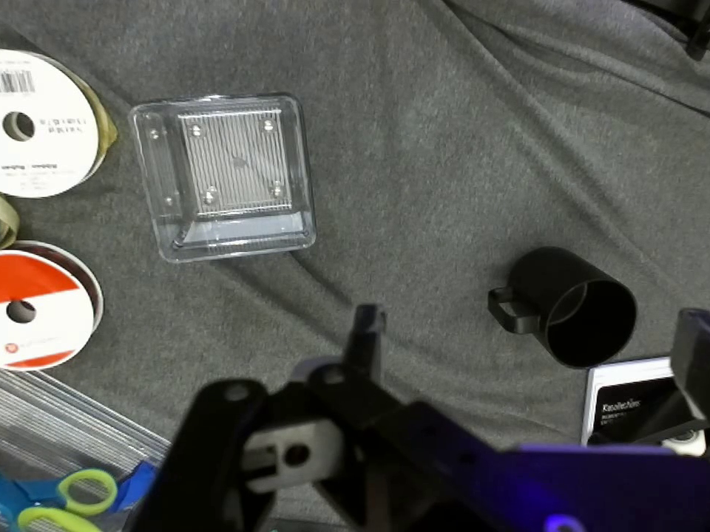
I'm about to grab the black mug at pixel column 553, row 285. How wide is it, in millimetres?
84
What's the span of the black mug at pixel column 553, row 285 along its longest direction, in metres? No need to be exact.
0.13
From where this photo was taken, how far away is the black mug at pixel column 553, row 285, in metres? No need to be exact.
0.47
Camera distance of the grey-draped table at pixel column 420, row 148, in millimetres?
472
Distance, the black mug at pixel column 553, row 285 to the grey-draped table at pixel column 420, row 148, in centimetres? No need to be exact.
17
